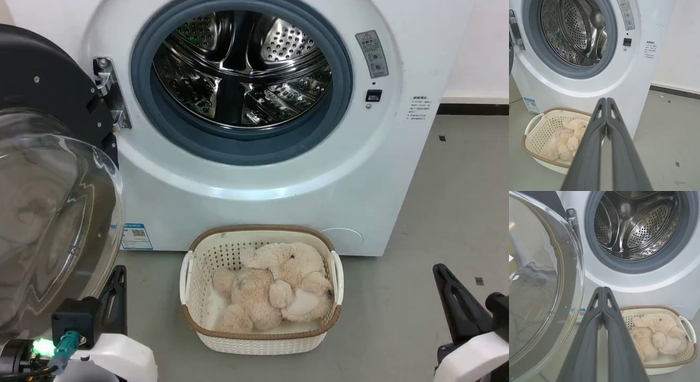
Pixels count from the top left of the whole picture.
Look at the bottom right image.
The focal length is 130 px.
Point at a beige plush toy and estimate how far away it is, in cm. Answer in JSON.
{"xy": [660, 334], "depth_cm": 47.7}
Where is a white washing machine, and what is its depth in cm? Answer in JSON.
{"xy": [662, 278], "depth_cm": 50.9}
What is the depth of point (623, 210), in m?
0.706
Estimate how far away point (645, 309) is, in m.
0.573
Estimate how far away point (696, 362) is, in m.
0.517
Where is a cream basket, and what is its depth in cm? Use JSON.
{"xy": [688, 355], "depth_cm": 42.3}
